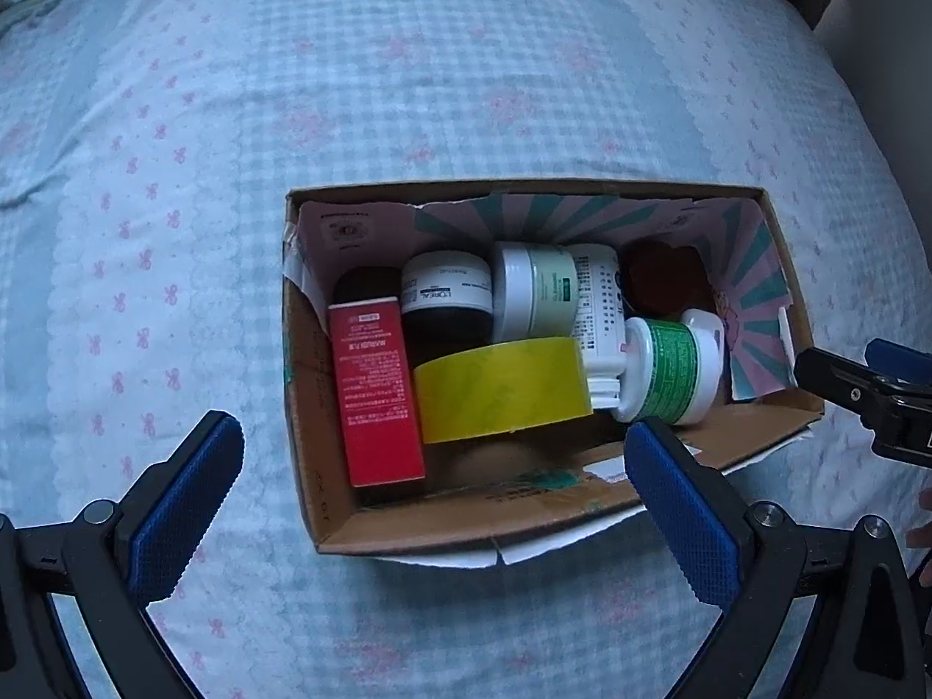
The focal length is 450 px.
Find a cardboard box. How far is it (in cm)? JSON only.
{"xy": [318, 486], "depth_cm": 21.1}
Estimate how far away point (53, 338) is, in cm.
30.2
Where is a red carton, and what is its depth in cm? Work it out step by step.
Position in the image: (374, 391)
Opposite edges: (362, 300), (388, 483)
Size in pixels = √((388 − 362)² + (483 − 300)²) = 185 px
Actual size ≈ 11.4 cm
Distance from the camera = focal length × actual size / size in pixels = 450 × 11.4 / 185 = 27.7 cm
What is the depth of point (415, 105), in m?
0.408
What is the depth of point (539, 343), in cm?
24.4
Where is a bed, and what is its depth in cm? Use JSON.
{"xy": [142, 133], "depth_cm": 37.2}
